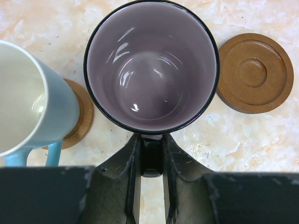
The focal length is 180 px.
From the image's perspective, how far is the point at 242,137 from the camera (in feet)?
0.780

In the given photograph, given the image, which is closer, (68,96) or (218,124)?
(68,96)

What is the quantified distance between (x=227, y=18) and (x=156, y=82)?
177mm

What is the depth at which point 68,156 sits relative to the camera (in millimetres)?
225

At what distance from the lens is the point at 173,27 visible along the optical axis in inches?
5.16

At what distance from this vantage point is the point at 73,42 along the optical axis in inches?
9.54

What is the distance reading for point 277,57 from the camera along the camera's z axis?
0.244 m

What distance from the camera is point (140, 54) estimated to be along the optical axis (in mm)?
156

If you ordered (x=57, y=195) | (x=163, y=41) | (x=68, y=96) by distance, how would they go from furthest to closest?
1. (x=68, y=96)
2. (x=163, y=41)
3. (x=57, y=195)

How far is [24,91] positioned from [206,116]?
214 mm

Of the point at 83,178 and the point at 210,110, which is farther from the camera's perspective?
the point at 210,110

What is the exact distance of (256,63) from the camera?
0.805 ft

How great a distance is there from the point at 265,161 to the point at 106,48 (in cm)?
23.5

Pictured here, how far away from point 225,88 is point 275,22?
5.12 inches

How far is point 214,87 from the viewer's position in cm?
11.6

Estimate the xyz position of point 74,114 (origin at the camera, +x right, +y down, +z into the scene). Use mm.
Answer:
(-82, 2, 192)

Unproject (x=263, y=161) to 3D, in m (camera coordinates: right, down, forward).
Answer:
(0.145, 0.064, 0.235)

